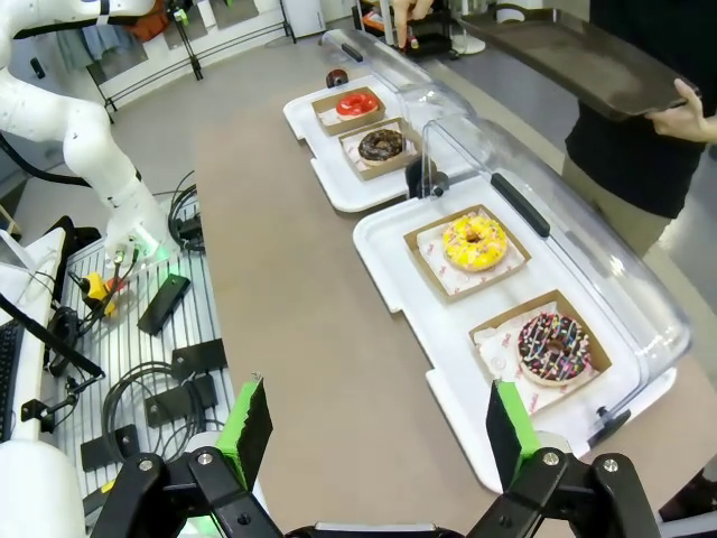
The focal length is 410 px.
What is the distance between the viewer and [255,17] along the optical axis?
3.054 metres

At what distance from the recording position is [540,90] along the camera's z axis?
227.8 cm

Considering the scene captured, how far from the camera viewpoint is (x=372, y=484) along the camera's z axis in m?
0.428

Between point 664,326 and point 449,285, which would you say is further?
point 449,285

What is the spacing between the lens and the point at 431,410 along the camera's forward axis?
470mm

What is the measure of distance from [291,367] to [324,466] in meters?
0.144

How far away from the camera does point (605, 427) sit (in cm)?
36.5

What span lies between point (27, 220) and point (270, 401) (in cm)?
328.8

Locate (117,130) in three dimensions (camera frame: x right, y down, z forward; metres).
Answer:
(-2.125, -1.263, 2.889)

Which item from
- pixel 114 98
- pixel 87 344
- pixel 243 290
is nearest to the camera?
pixel 243 290

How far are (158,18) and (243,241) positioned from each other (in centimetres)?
326.5

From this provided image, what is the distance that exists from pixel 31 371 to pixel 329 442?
73.7cm

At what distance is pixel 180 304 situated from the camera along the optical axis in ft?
2.652

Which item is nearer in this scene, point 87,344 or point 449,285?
point 449,285

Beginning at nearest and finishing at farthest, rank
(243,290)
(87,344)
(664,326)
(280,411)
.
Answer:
(664,326), (280,411), (243,290), (87,344)

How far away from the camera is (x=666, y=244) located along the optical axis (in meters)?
1.463

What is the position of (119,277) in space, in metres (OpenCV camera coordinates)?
(-0.585, -0.001, 0.851)

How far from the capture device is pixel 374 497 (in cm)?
41.9

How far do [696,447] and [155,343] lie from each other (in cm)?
94.6

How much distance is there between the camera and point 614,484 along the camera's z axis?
76 millimetres

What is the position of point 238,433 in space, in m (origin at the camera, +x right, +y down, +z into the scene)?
(-0.037, 0.045, 0.109)

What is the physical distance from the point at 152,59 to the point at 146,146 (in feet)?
4.004

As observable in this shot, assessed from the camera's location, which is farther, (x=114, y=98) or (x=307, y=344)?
(x=114, y=98)
